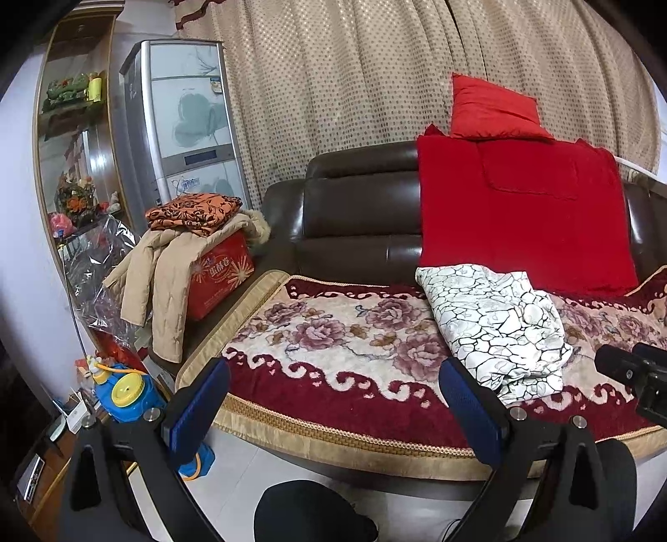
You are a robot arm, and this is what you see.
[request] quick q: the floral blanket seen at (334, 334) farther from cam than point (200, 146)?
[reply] Nope
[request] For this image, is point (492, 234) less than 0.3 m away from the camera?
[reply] Nope
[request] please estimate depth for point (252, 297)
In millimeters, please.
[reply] Approx. 796 mm
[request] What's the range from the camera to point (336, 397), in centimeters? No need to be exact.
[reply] Approx. 44 cm
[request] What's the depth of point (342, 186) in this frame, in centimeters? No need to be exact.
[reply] Approx. 93 cm
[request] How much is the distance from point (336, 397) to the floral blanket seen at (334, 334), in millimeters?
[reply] Approx. 187 mm
